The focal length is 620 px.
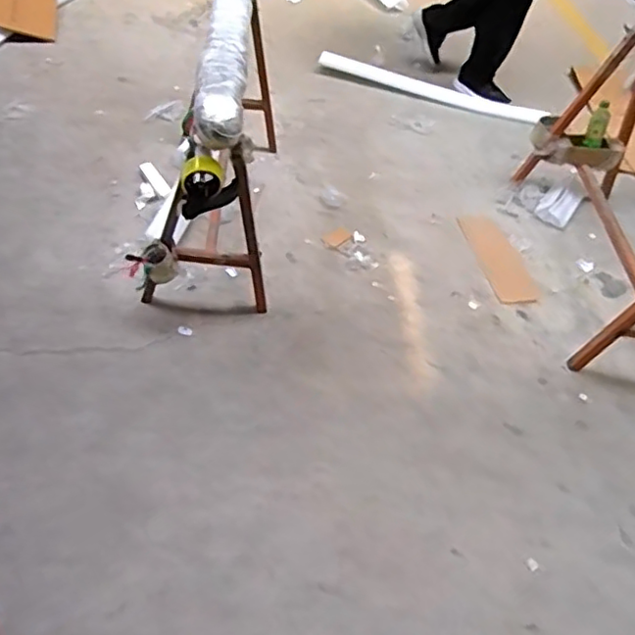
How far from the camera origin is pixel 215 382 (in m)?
1.77

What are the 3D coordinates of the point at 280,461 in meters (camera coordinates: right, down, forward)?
(-0.102, 0.356, 1.666)

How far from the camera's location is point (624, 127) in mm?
2211

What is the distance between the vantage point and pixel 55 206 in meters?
2.06

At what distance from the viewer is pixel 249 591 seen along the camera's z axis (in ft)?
4.76

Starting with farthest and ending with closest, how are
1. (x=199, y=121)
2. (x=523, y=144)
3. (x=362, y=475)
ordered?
(x=523, y=144), (x=362, y=475), (x=199, y=121)

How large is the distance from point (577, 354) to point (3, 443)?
5.160 ft

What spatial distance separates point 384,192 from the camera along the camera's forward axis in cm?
234.3

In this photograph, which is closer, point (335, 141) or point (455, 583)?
point (455, 583)

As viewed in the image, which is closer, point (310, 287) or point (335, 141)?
point (310, 287)

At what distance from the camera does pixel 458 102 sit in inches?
107.70

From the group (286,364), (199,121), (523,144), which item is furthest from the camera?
(523,144)

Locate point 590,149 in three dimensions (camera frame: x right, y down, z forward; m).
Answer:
(0.950, -0.603, 2.268)

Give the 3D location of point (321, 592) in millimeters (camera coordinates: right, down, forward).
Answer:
(-1, 581, 1467)

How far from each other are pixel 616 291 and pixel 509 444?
27.58 inches

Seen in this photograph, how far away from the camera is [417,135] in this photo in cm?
258.5

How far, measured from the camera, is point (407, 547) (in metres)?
1.55

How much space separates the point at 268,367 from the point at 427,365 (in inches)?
17.68

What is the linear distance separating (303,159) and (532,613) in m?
1.63

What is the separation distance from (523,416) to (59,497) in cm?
123.2

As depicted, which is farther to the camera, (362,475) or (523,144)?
(523,144)

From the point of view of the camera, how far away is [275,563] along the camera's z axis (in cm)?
150.1

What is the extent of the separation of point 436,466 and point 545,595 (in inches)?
12.92
